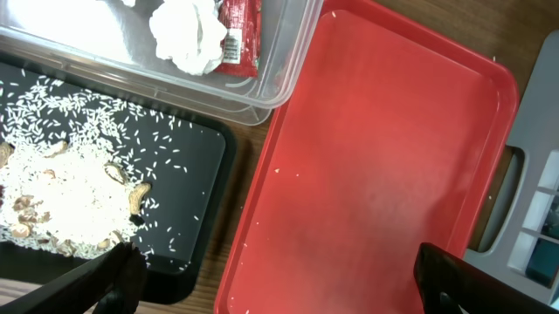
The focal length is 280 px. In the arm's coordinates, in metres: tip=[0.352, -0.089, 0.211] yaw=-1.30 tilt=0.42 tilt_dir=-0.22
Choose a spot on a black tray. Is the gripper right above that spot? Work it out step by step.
Black tray: at (187, 193)
Spot straight below the gripper: (237, 171)
Gap right in the picture ≈ -0.053 m
Gap up in the picture ≈ -0.024 m
Picture right, in the arm's axes = (cos(yaw), sin(yaw)) = (cos(-1.30), sin(-1.30)) = (0.267, -0.964)
Picture up, in the arm's axes = (-sin(yaw), cos(yaw)) = (0.964, 0.267)
Move = gap right · picture right + gap up · picture up = -0.053 · (0.267, -0.964) + (-0.024) · (0.964, 0.267) = (-0.037, 0.045) m
Target = tip + move = (0.352, -0.089) + (-0.037, 0.045) = (0.315, -0.044) m
Distance to move = √((-0.037)² + 0.045²) = 0.058 m
Lined up (within 0.02 m)? 0.058 ≥ 0.02, so no
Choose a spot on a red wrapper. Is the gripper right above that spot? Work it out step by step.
Red wrapper: at (239, 16)
Spot straight below the gripper: (237, 171)
Gap right in the picture ≈ 0.002 m
Gap up in the picture ≈ 0.155 m
Picture right, in the arm's axes = (cos(yaw), sin(yaw)) = (cos(-1.30), sin(-1.30)) = (0.267, -0.964)
Picture up, in the arm's axes = (-sin(yaw), cos(yaw)) = (0.964, 0.267)
Move = gap right · picture right + gap up · picture up = 0.002 · (0.267, -0.964) + 0.155 · (0.964, 0.267) = (0.150, 0.039) m
Target = tip + move = (0.352, -0.089) + (0.150, 0.039) = (0.502, -0.050) m
Distance to move = √(0.150² + 0.039²) = 0.155 m
Lined up (within 0.02 m)? 0.155 ≥ 0.02, so no
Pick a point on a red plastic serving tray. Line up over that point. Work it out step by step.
Red plastic serving tray: at (390, 126)
Spot straight below the gripper: (237, 171)
Gap right in the picture ≈ 0.185 m
Gap up in the picture ≈ 0.049 m
Picture right, in the arm's axes = (cos(yaw), sin(yaw)) = (cos(-1.30), sin(-1.30)) = (0.267, -0.964)
Picture up, in the arm's axes = (-sin(yaw), cos(yaw)) = (0.964, 0.267)
Move = gap right · picture right + gap up · picture up = 0.185 · (0.267, -0.964) + 0.049 · (0.964, 0.267) = (0.097, -0.165) m
Target = tip + move = (0.352, -0.089) + (0.097, -0.165) = (0.449, -0.254) m
Distance to move = √(0.097² + (-0.165)²) = 0.191 m
Lined up before moving (within 0.02 m)? 0.191 ≥ 0.02, so no
